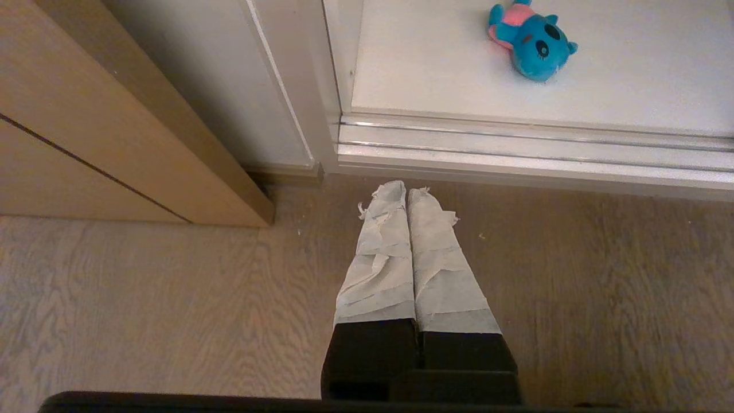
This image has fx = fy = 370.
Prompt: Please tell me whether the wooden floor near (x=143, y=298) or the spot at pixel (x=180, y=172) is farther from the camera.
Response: The wooden floor near (x=143, y=298) is further away.

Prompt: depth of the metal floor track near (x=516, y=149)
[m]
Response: The depth is 0.683 metres.

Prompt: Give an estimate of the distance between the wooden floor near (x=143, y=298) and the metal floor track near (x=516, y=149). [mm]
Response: Straight line: 740 millimetres.

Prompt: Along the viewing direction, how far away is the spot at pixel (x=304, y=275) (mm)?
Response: Depth: 689 millimetres.

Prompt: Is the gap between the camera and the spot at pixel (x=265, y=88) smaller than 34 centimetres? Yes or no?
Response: no

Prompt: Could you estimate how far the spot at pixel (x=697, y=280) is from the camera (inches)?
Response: The depth is 26.4 inches.

